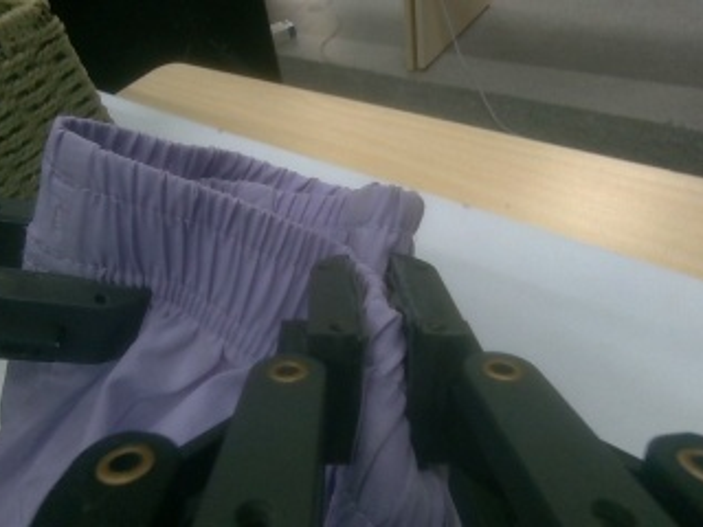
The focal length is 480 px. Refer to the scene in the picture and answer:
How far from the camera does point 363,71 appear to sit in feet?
5.678

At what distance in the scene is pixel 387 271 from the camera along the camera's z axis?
0.102 metres

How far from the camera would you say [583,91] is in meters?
1.464

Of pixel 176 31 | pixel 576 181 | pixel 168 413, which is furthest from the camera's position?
pixel 176 31

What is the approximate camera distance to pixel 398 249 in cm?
10.9

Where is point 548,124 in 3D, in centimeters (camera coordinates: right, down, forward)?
(55.7, -39.7, 138.4)

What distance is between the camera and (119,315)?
0.090 m

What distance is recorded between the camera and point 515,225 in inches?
10.05

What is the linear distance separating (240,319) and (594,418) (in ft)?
0.497

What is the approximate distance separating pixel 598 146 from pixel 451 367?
55.68 inches

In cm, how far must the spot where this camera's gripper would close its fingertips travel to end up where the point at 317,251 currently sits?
1.8

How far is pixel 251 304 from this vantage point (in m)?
0.097

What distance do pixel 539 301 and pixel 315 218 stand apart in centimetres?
14.2

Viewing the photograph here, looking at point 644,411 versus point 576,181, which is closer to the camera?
point 644,411

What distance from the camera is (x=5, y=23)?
0.235 metres

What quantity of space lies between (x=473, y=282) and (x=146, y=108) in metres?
0.324

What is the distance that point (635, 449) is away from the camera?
0.577 ft

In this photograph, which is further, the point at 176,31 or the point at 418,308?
the point at 176,31

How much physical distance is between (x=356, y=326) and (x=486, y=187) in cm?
25.2

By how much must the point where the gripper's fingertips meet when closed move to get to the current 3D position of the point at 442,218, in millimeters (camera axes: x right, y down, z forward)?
(47, -31, 153)

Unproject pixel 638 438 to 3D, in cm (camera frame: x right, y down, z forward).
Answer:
(10.4, 6.4, 17.8)

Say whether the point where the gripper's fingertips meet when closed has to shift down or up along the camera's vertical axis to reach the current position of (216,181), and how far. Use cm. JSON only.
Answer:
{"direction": "up", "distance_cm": 2.6}

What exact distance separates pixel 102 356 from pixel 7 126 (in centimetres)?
23.4

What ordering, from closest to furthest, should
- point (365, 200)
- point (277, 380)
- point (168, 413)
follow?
point (277, 380) → point (168, 413) → point (365, 200)

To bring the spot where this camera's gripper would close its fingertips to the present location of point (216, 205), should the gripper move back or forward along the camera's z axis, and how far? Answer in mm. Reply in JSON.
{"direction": "back", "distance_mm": 18}

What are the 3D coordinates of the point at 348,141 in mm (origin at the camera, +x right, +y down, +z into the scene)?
(-3, -92, 361)

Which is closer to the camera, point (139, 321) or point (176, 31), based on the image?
point (139, 321)
